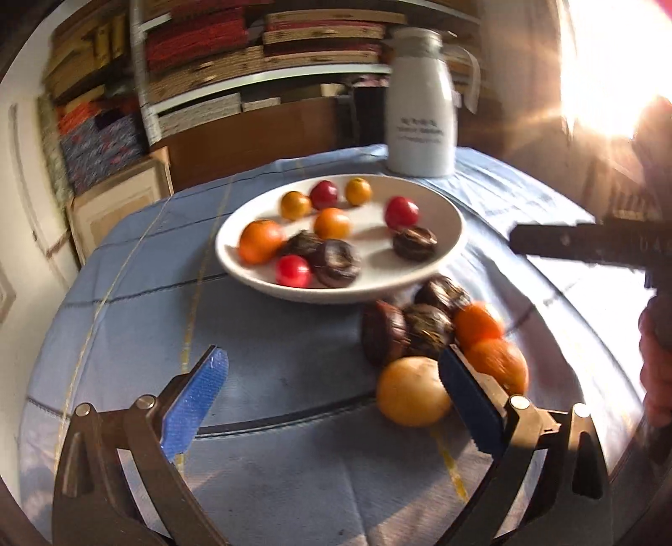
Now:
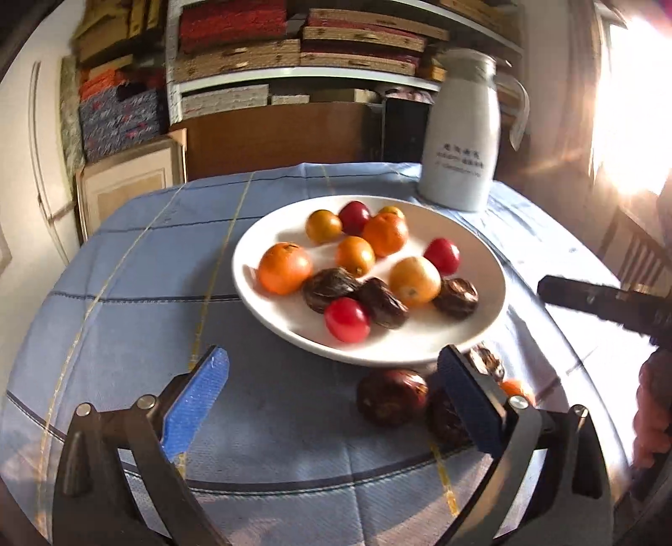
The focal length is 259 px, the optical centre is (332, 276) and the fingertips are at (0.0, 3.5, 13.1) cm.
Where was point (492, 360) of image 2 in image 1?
[455, 291]
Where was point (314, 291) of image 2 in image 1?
[285, 252]
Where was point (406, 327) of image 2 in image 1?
[371, 271]
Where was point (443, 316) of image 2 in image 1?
[404, 260]
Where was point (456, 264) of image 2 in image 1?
[415, 217]
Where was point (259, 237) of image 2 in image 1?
[238, 223]
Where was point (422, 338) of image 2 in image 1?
[385, 278]
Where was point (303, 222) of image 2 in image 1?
[276, 205]
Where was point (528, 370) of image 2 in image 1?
[501, 302]
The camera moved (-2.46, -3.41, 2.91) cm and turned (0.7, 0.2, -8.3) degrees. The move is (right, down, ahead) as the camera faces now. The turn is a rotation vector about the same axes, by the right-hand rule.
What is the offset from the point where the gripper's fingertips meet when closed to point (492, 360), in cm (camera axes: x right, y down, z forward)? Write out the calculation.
Match in image 1: (455, 291)
Lens distortion: too large to triangulate
Estimated depth ≈ 15.4 cm
Right of the camera ≈ 11.6 cm
Down from the camera ≈ 6.1 cm
From the fingertips = (right, down, depth) − fingertips = (11.6, 6.1, 15.4) − (0.0, 3.5, 13.1) = (11.6, 2.6, 2.3) cm
Between the fingers? no
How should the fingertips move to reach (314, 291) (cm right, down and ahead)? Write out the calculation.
Match in image 1: (285, 252)
Lens distortion: small
Without the rotation = (285, 252) rotated by (-0.7, -0.2, 8.3) degrees = (288, 249)
Parallax in y = 249 − 291 = -42 px
Pixels from centre = 249 − 276 = -27 px
Depth = (focal length × move down − pixels from centre × move ahead) / parallax = (259 × (-3.41) − (-27) × 2.91) / (-42) = (-883.19 − (-78.57)) / (-42) = -804.62 / (-42) = 19.2 cm
Right of the camera = (x − centre x) × depth / focal length = (314 − 332) × 19.2 / 259 = -1.3 cm
Down from the camera = (y − centre y) × depth / focal length = (291 − 276) × 19.2 / 259 = 1.1 cm
From the fingertips = (right, down, depth) − fingertips = (-1.3, 1.1, 19.2) − (0.0, 3.5, 13.1) = (-1.3, -2.4, 6.1) cm
Between the fingers? no
